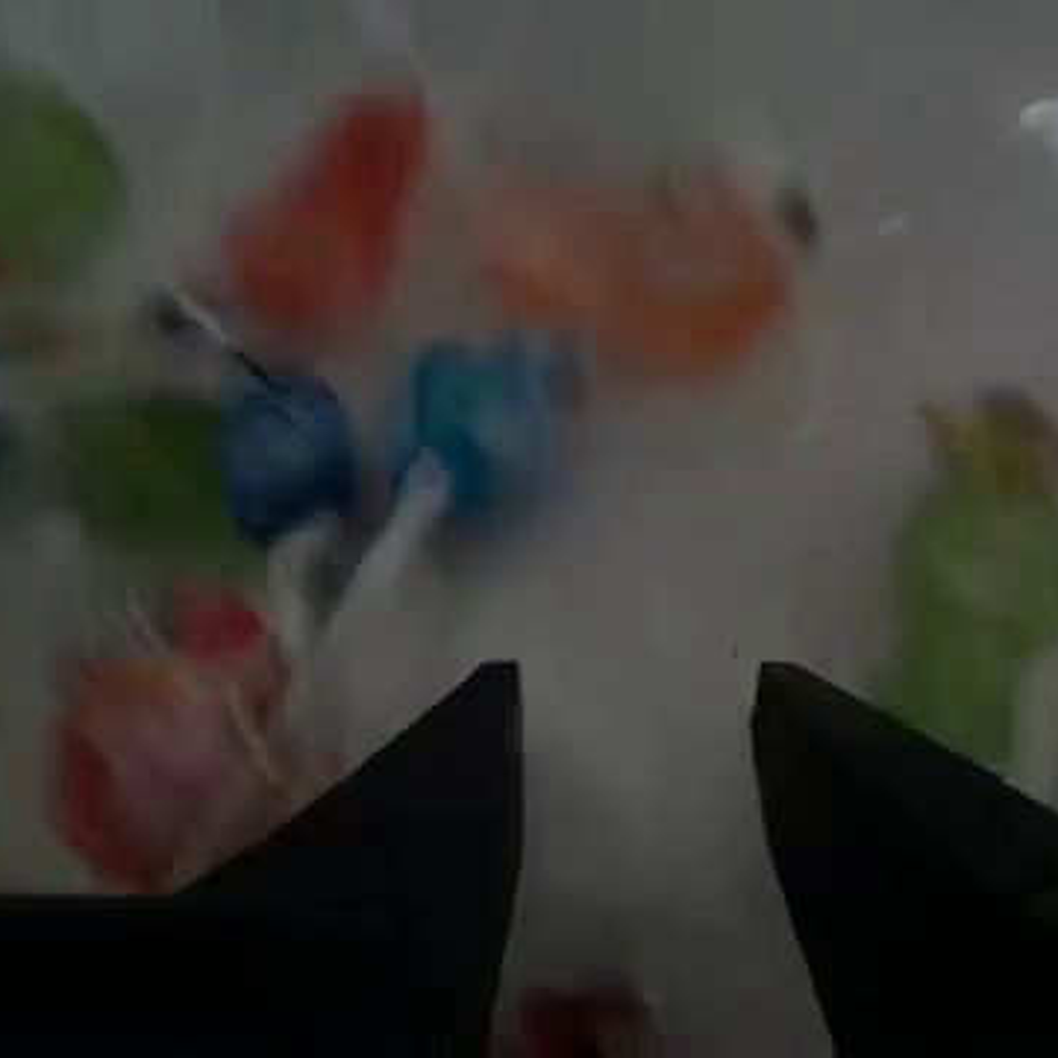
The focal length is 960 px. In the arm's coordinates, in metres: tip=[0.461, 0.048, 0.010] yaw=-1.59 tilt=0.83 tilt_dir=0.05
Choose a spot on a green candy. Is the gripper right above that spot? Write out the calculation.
Green candy: pixel (985, 589)
Going straight down, the gripper lands at: (649, 723)
Offset right in the picture ≈ 0.044 m
Offset up in the picture ≈ 0.017 m
Picture right, in the arm's axes = (cos(yaw), sin(yaw)) = (cos(-1.59), sin(-1.59)) = (-0.019, -1.000)
Picture up, in the arm's axes = (-sin(yaw), cos(yaw)) = (1.000, -0.019)
Move = offset right × picture right + offset up × picture up = 0.044 × (-0.019, -1.000) + 0.017 × (1.000, -0.019) = (0.016, -0.044) m
Target = tip + move = (0.461, 0.048) + (0.016, -0.044) = (0.477, 0.004) m
Length of the move = √(0.016² + (-0.044)²) = 0.047 m
Lined up (within 0.02 m)? 0.047 ≥ 0.02, so no
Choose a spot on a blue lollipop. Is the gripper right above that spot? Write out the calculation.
Blue lollipop: pixel (486, 412)
Going straight down, the gripper lands at: (649, 723)
Offset right in the picture ≈ -0.021 m
Offset up in the picture ≈ 0.040 m
Picture right, in the arm's axes = (cos(yaw), sin(yaw)) = (cos(-1.59), sin(-1.59)) = (-0.019, -1.000)
Picture up, in the arm's axes = (-sin(yaw), cos(yaw)) = (1.000, -0.019)
Move = offset right × picture right + offset up × picture up = -0.021 × (-0.019, -1.000) + 0.040 × (1.000, -0.019) = (0.040, 0.020) m
Target = tip + move = (0.461, 0.048) + (0.040, 0.020) = (0.501, 0.068) m
Length of the move = √(0.040² + 0.020²) = 0.045 m
Lined up (within 0.02 m)? 0.045 ≥ 0.02, so no
